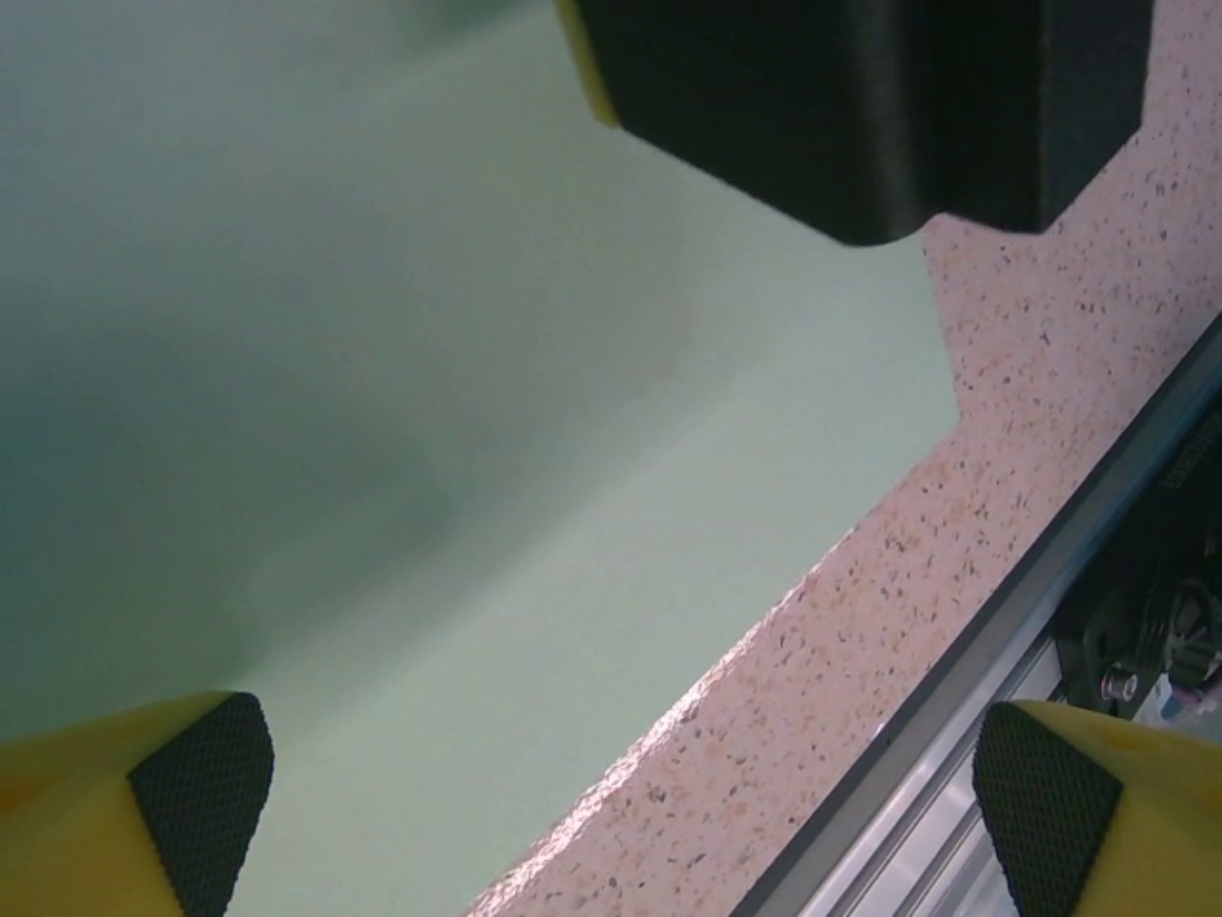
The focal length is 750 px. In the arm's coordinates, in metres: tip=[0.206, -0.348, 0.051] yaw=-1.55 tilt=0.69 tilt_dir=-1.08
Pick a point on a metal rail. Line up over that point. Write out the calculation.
Metal rail: at (993, 669)
Spot straight below the gripper: (484, 627)
Offset right in the image ~ 0.168 m
Offset up in the image ~ -0.056 m
Image right, in the arm's axes = (cos(yaw), sin(yaw)) = (cos(-1.55), sin(-1.55)) = (0.021, -1.000)
Image up, in the arm's axes = (-sin(yaw), cos(yaw)) = (1.000, 0.021)
Move = offset right * image right + offset up * image up = 0.168 * (0.021, -1.000) + (-0.056) * (1.000, 0.021) = (-0.052, -0.169) m
Target = tip + move = (0.206, -0.348) + (-0.052, -0.169) = (0.154, -0.517) m
Distance to move = sqrt((-0.052)**2 + (-0.169)**2) = 0.177 m
Lined up to begin with (within 0.02 m)? 0.177 >= 0.02, so no
